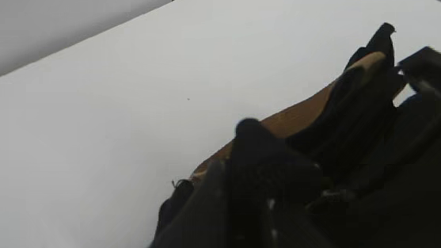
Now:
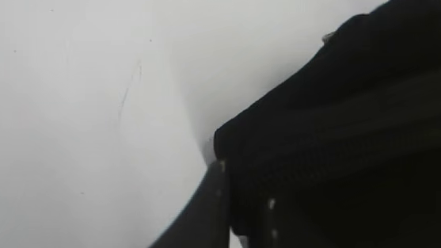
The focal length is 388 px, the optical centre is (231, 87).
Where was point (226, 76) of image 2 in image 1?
[129, 221]
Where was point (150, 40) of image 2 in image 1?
[47, 216]
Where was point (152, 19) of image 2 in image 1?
[44, 193]
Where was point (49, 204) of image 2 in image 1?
out of view
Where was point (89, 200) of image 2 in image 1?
out of view
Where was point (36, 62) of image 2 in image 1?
out of view
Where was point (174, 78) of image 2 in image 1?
[79, 244]
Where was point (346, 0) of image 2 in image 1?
[217, 106]
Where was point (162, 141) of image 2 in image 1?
out of view
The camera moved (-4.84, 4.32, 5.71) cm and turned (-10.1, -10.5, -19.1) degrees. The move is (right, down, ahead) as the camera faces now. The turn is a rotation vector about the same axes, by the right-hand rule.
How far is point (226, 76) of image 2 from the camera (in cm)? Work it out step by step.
Same point in image 1: (129, 221)
Lens distortion: small
Corrected for the turn = (129, 221) rotated by (10.1, 10.5, 19.1) degrees = (179, 120)
Parallax in x = 179 - 226 = -47 px
Pixels from centre = 179 - 231 = -52 px
Depth = (focal length · move right - pixels from centre · move ahead) / parallax = (388 · (-4.84) - (-52) · 5.71) / (-47) = (-1877.92 - (-296.92)) / (-47) = -1581 / (-47) = 33.6 cm
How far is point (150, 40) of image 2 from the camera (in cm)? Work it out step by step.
Same point in image 1: (47, 216)
Lens distortion: small
Corrected for the turn = (47, 216) rotated by (10.1, 10.5, 19.1) degrees = (113, 89)
Parallax in y = 89 - 40 = 49 px
Pixels from centre = 89 - 87 = 2 px
Depth = (focal length · move down - pixels from centre · move ahead) / parallax = (388 · 4.32 - 2 · 5.71) / 49 = (1676.16 - 11.42) / 49 = 1664.74 / 49 = 34.0 cm
